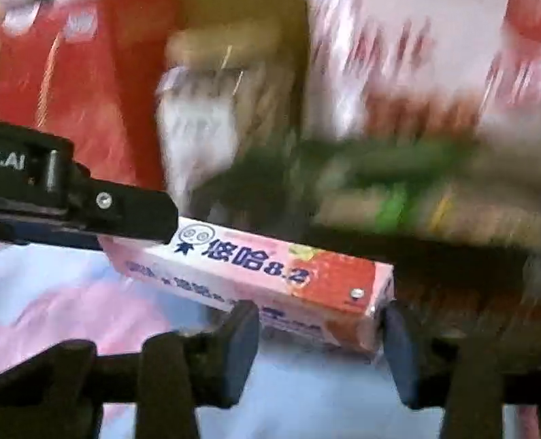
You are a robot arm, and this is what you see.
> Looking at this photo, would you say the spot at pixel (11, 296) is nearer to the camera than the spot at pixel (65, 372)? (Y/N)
N.
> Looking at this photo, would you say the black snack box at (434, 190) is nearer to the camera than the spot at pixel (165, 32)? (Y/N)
Y.
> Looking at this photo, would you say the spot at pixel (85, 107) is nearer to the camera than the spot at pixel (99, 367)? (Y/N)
N.
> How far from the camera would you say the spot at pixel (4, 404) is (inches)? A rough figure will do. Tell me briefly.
Somewhere near 3 in.
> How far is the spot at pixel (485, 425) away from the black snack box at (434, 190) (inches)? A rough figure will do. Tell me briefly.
Looks like 9 in.
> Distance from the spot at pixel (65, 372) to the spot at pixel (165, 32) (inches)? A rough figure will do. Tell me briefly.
Somewhere around 15 in.
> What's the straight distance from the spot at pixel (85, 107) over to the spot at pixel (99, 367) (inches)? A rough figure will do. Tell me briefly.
It's about 14 in.
